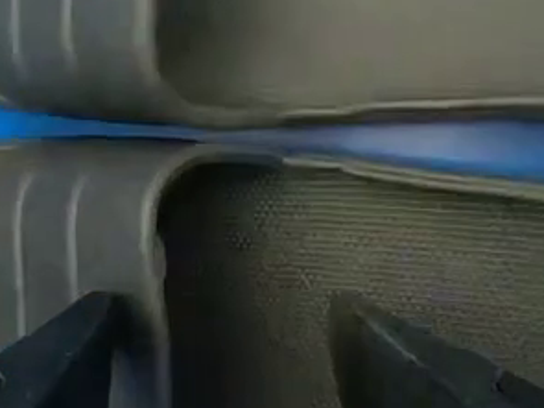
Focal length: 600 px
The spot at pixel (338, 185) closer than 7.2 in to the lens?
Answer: Yes.
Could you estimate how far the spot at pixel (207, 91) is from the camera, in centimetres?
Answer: About 13 cm.
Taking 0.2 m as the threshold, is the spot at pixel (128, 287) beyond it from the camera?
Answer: No.
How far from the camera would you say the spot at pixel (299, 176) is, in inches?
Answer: About 5 in.
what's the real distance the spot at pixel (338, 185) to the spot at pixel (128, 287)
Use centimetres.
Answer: About 5 cm.
